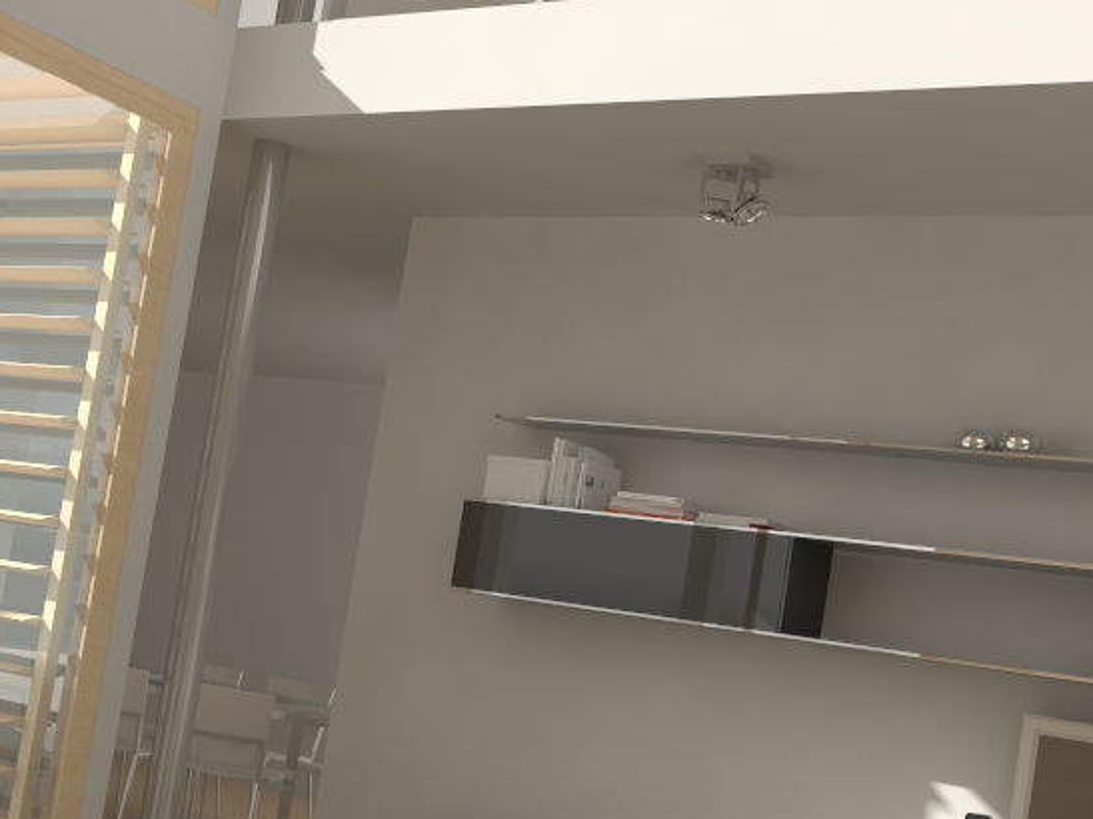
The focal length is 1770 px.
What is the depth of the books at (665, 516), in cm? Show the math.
Edges: (606, 508), (698, 516)
Actual size: about 29.3 cm
Apparent size = sqrt((698 - 606)^2 + (516 - 508)^2) = 92 px
Depth = focal length * actual size / apparent size = 1770 * 29.3 / 92 = 563.7 cm
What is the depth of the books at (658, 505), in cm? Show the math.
Edges: (608, 502), (699, 514)
Actual size: about 29.0 cm
Apparent size = sqrt((699 - 608)^2 + (514 - 502)^2) = 92 px
Depth = focal length * actual size / apparent size = 1770 * 29.0 / 92 = 557.9 cm
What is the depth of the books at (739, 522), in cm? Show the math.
Edges: (695, 518), (785, 526)
Actual size: about 27.8 cm
Apparent size = sqrt((785 - 695)^2 + (526 - 518)^2) = 90 px
Depth = focal length * actual size / apparent size = 1770 * 27.8 / 90 = 546.7 cm
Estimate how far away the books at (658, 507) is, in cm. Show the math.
Edges: (609, 504), (698, 514)
Actual size: about 28.6 cm
Apparent size = sqrt((698 - 609)^2 + (514 - 504)^2) = 90 px
Depth = focal length * actual size / apparent size = 1770 * 28.6 / 90 = 562.5 cm
